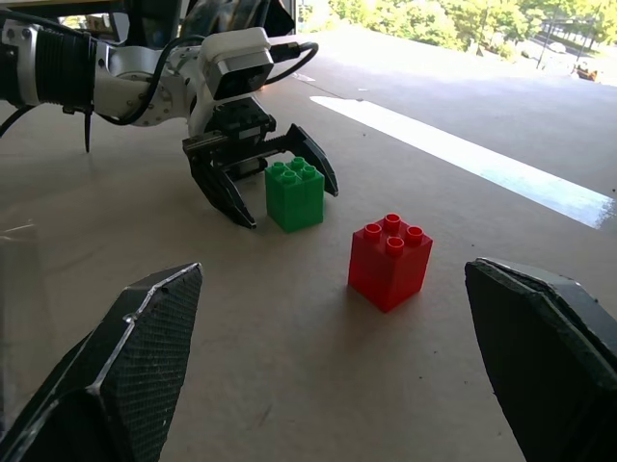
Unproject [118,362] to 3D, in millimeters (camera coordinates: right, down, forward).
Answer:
(-30, 21, 61)

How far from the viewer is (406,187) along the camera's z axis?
32.3 centimetres

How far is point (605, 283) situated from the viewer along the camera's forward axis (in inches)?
9.02

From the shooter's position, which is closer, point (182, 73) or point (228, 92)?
point (228, 92)

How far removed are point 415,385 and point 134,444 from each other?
0.143m

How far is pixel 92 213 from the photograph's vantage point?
29.1cm

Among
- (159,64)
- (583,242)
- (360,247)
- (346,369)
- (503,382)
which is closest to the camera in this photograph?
(503,382)

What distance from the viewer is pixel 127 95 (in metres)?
0.326

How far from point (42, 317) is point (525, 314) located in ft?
0.775

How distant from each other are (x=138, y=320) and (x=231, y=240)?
200mm

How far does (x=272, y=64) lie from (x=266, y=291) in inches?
6.30

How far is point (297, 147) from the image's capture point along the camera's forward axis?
32.0 cm

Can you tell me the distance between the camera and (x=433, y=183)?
329 millimetres

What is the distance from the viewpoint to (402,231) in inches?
8.35

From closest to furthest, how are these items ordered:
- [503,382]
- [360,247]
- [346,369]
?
[503,382], [346,369], [360,247]

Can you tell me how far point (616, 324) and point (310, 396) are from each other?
13.4 cm

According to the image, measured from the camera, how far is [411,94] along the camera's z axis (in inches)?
20.78

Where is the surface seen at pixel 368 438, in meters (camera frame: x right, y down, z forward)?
(0.027, 0.087, 0.158)

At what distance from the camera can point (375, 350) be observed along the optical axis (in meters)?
0.192

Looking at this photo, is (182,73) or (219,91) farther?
(182,73)

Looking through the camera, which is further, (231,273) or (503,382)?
(231,273)

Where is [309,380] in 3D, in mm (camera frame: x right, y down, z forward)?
(3, 71, 179)

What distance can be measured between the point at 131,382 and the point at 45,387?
0.012 m
